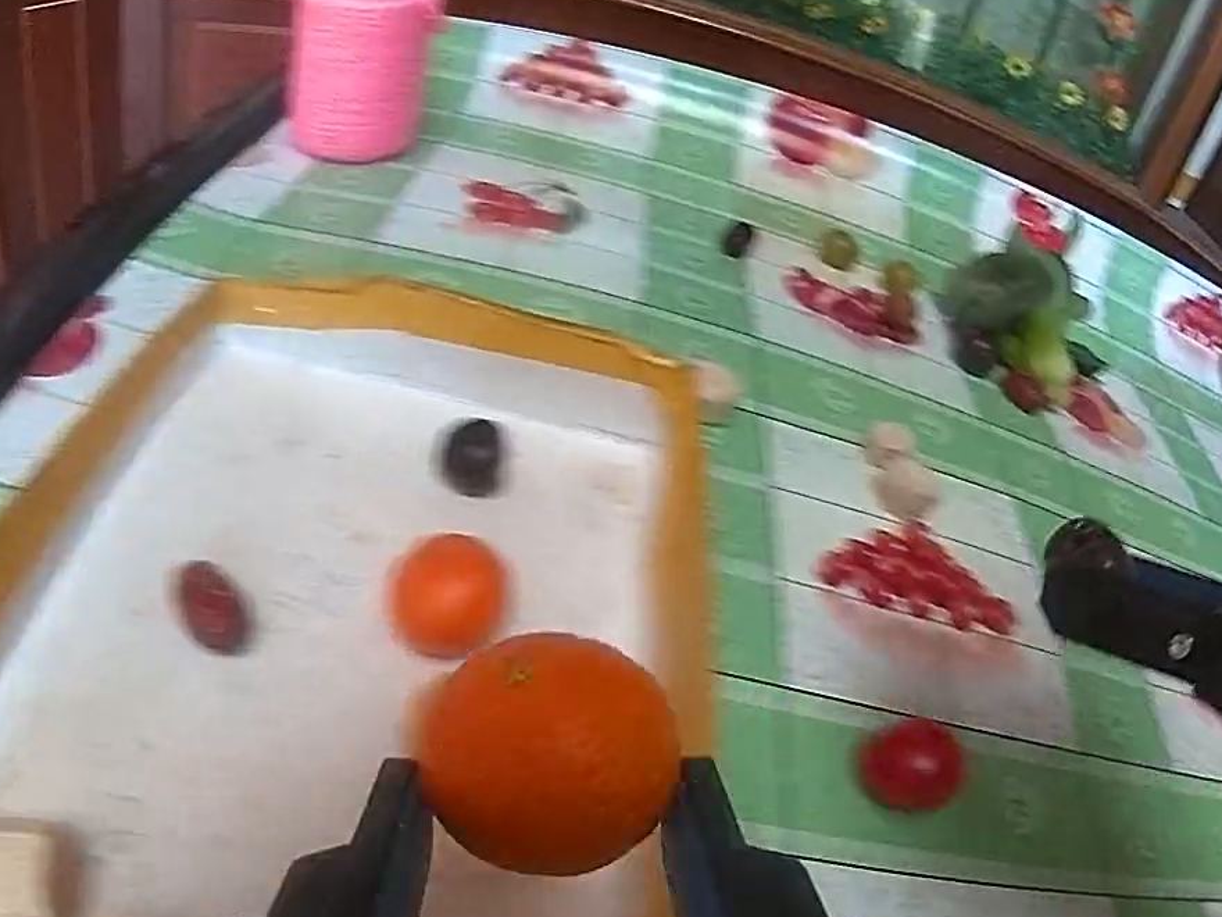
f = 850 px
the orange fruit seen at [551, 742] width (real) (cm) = 3.4
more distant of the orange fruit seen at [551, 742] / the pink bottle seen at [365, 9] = pink bottle
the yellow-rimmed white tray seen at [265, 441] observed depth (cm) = 28.5
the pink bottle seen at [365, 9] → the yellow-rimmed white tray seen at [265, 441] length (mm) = 256
